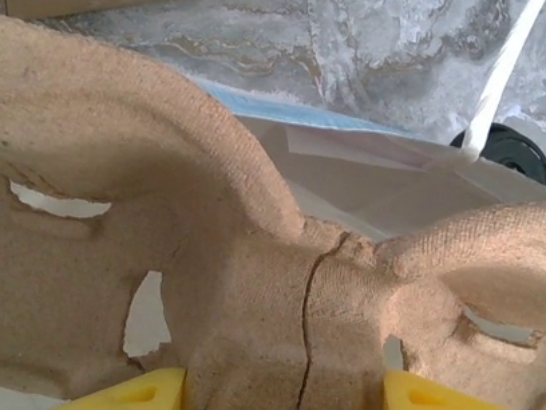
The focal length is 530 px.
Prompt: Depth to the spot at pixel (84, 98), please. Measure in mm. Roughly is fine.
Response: That's 73 mm.

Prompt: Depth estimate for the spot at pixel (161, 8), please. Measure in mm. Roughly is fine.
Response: 390 mm from the camera.

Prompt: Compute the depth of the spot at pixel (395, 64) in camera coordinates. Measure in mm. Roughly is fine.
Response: 467 mm or so.

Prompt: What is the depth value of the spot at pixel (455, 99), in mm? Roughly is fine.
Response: 488 mm from the camera.

